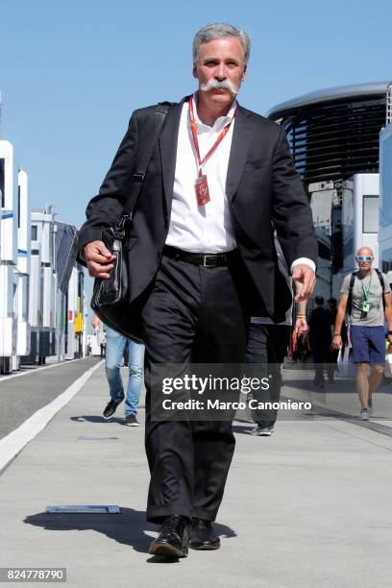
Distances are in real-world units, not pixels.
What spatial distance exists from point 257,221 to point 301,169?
49.8 m

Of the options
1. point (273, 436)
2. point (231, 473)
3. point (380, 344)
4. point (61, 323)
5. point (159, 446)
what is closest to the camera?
point (159, 446)

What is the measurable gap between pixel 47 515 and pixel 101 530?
1.61ft

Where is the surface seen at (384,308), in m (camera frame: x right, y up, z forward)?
(1.91, -0.15, 13.15)

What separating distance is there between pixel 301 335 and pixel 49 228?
39065mm

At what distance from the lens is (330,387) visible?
71.2 feet

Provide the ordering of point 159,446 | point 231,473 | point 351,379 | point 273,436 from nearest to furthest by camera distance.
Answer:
point 159,446 < point 231,473 < point 273,436 < point 351,379

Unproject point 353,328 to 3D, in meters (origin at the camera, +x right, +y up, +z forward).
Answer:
(1.58, -0.34, 13.11)

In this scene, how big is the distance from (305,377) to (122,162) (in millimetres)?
21270

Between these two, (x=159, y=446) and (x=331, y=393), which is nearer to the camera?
(x=159, y=446)

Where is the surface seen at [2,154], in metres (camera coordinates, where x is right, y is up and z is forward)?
(-4.00, 2.89, 26.94)

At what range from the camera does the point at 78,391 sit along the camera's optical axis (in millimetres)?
19375

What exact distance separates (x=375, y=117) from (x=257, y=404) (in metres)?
46.5

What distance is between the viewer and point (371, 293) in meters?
13.0

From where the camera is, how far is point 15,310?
29.4m

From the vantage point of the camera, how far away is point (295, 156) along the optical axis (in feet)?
175

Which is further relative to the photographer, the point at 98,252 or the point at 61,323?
the point at 61,323

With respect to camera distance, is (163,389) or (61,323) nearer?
(163,389)

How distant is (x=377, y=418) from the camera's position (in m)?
13.2

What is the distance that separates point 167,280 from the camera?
4.89 meters

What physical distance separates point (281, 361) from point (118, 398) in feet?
5.30

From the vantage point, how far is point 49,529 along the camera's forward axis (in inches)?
211

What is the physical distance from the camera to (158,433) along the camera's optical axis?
4.79m
